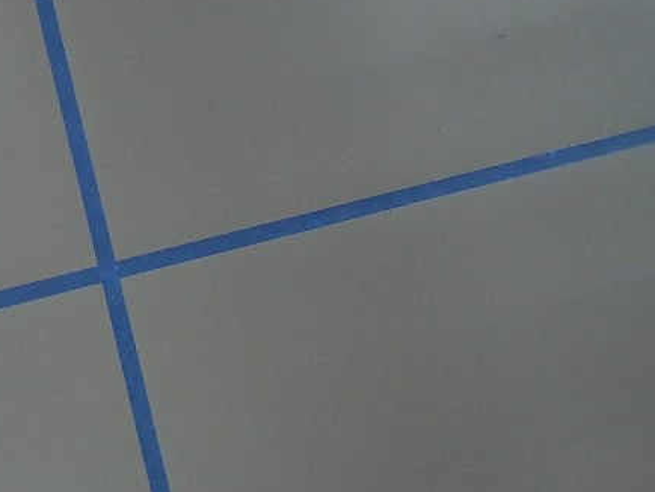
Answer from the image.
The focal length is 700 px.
How far away does the spot at 270,240 sit from the point where this was shot (inches)?
15.5 inches
I want to know how far the spot at 92,406 is from the camera. Give it in inches.
14.7 inches
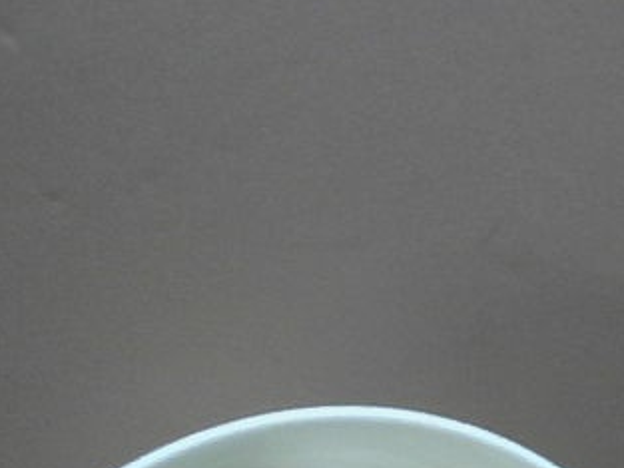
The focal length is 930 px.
How far away does the spot at 545,232 sit from the point where this was shot (inches)?
7.3 inches
I want to know how far the spot at 46,104 is from the camera. Give it in inches.
6.7 inches
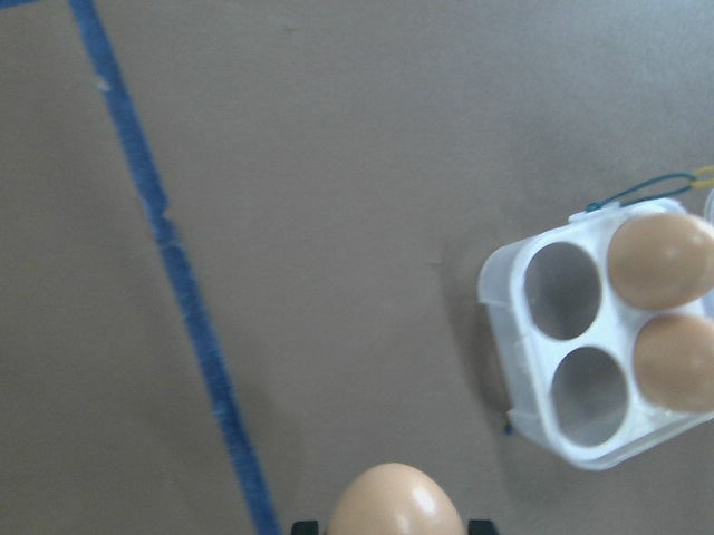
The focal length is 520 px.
How far away does the spot at 126,65 sit from the point where this was shot (inches)?
8.4 inches
I want to know how far the spot at 10,163 is from the camera. Give it in inches.
7.8 inches
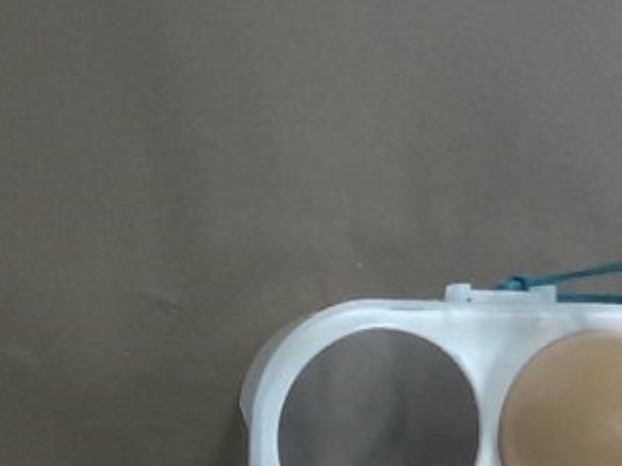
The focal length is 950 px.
How far away does the spot at 111,227 sit from the point where this was shot (inches)?
8.3 inches
I want to know how far the spot at 487,225 is from the camera. Give it in inches.
9.0 inches
